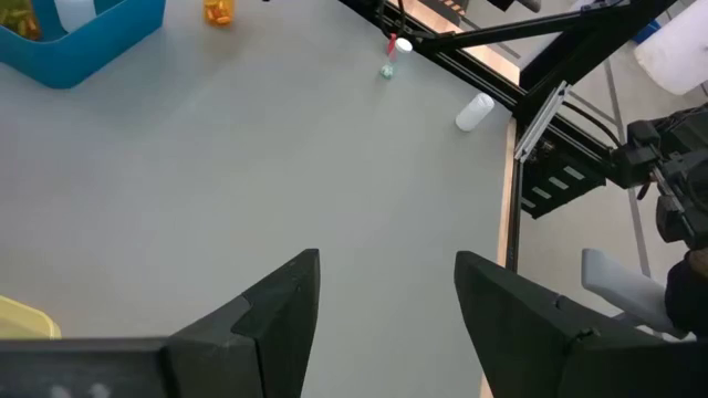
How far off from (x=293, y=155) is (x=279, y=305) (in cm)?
37.9

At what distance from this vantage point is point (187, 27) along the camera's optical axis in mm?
460

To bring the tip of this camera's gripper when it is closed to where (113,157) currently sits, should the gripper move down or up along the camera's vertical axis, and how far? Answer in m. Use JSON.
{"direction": "up", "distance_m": 0.063}

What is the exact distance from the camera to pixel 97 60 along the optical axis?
1.224 ft

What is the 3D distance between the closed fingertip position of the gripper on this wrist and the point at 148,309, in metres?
0.279

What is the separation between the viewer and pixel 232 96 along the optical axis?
440 millimetres

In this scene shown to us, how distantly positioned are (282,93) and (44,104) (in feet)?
0.812

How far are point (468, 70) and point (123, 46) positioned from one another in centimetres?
55.3

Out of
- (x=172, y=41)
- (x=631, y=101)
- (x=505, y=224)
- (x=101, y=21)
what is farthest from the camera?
(x=631, y=101)

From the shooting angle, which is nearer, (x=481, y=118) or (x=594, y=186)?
(x=481, y=118)

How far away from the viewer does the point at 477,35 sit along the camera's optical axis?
601 mm

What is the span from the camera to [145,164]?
0.358m

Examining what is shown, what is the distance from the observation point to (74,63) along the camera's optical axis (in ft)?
1.125

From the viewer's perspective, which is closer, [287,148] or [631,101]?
[287,148]

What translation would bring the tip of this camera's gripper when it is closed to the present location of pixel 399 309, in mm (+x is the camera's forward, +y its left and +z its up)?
(290, -38, -100)

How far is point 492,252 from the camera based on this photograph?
1.632ft

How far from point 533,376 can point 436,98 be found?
22.92 inches

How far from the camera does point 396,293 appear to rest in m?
0.407

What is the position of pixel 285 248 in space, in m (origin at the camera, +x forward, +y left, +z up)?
(0.378, 0.075, -0.048)

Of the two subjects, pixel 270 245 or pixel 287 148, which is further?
pixel 287 148

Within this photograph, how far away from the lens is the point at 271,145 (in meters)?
0.430

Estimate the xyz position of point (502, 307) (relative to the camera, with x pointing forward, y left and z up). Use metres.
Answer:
(0.079, -0.032, -0.023)

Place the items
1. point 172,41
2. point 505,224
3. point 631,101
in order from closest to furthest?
1. point 172,41
2. point 505,224
3. point 631,101

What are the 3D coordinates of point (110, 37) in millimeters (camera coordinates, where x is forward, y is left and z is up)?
(367, 256, 171)

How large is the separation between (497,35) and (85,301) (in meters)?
0.651

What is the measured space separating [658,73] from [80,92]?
14.662ft

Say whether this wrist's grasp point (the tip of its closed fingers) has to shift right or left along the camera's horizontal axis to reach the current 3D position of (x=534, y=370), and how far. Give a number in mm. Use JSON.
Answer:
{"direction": "right", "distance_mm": 24}
